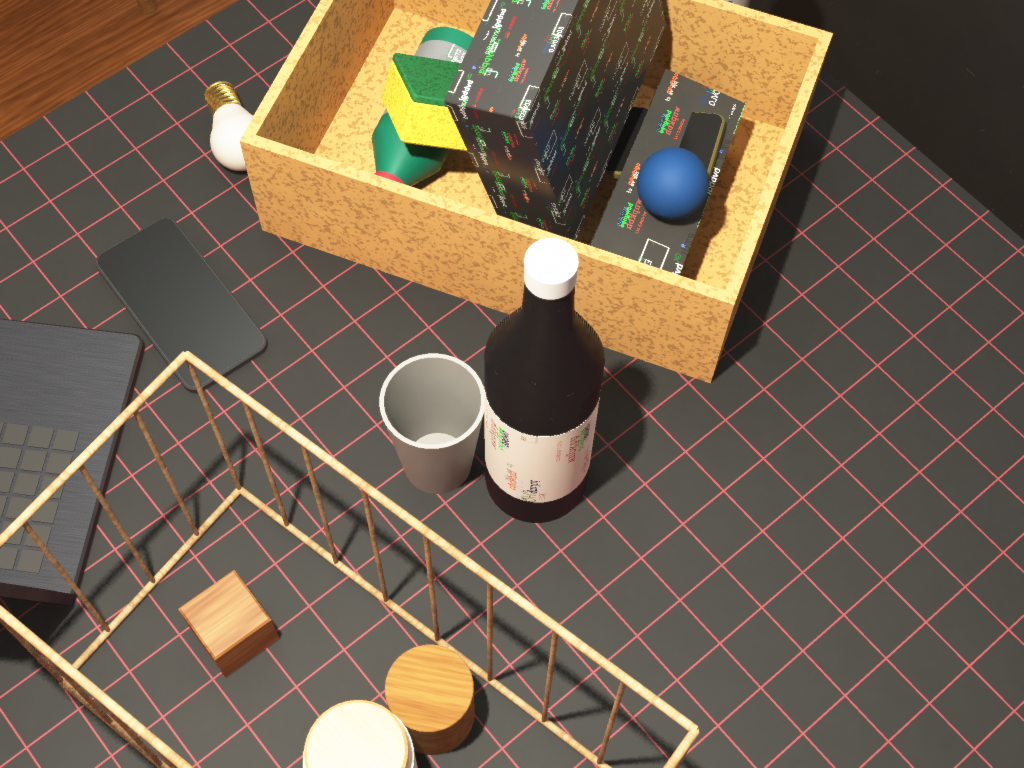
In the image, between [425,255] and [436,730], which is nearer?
[436,730]

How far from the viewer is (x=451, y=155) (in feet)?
3.93

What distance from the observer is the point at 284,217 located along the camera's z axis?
1.13m

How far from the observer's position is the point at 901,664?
1010mm

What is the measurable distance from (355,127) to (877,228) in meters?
0.44

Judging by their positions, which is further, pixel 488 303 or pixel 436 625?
pixel 488 303

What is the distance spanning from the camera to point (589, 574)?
3.401ft

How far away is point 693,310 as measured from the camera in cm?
102.7

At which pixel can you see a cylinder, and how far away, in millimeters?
(432, 697), 928 millimeters

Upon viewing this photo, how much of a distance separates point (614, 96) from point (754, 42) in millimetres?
151

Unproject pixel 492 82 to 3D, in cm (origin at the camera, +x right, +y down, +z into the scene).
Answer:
(-1.3, -19.5, 93.5)

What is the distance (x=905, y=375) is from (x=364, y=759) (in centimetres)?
51.7

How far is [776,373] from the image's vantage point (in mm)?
1113

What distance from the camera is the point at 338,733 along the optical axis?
0.88m

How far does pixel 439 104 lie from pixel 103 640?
0.46m

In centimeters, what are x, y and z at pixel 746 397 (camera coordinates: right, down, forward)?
(17.9, 1.0, 110.3)

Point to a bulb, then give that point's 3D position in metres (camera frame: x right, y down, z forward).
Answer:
(227, 124), at (-0.228, -0.208, 1.155)

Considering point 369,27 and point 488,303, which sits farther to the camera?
point 369,27

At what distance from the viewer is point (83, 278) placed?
1.14 metres
